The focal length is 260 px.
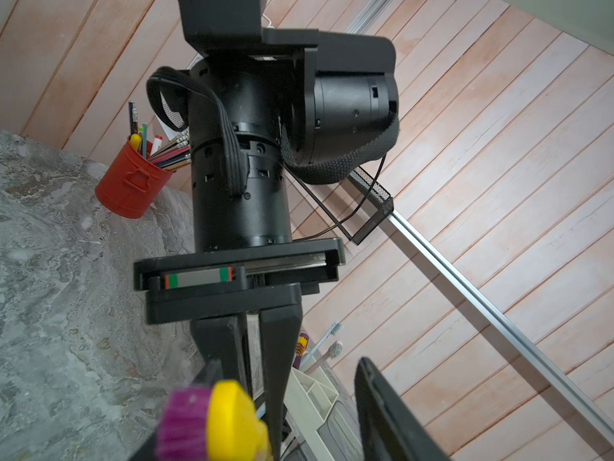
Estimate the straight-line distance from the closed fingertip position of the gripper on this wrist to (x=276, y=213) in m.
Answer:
0.08

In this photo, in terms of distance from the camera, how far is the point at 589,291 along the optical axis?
57.0cm

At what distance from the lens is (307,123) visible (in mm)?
153

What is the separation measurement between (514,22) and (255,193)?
95.4 centimetres

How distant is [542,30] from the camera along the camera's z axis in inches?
27.11

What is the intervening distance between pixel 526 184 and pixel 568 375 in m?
0.38

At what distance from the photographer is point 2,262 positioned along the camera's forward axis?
0.869 feet

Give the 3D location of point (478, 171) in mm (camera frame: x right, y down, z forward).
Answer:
(433, -141, 682)

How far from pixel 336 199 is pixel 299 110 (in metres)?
0.66

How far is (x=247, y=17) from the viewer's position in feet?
0.40

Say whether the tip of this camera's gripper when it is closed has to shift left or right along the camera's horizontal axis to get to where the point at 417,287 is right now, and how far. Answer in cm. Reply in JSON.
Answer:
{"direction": "right", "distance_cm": 28.9}

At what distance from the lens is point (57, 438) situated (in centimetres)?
21.2

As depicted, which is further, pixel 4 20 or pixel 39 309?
pixel 4 20

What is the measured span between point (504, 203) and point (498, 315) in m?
0.25

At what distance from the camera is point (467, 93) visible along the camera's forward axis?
0.73 m

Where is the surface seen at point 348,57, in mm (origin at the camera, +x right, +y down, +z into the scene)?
(23, -94, 151)

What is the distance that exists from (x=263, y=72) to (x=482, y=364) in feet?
2.38

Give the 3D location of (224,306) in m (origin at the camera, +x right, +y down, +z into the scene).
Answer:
(-0.042, 0.035, 0.126)

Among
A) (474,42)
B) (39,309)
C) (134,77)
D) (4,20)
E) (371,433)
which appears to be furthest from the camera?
(474,42)

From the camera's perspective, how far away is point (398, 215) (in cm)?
73.0

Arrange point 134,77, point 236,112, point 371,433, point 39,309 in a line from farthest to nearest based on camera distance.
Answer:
point 134,77, point 39,309, point 236,112, point 371,433

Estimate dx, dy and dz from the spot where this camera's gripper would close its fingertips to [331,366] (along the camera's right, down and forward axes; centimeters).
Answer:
(7.1, 30.0, 62.7)

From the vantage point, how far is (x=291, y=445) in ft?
1.17

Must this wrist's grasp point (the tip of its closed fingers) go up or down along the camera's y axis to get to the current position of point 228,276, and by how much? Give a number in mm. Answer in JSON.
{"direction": "up", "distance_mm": 28}

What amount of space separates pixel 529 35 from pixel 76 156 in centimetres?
110.6

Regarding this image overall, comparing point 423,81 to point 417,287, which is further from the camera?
point 423,81

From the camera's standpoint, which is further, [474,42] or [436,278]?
[474,42]
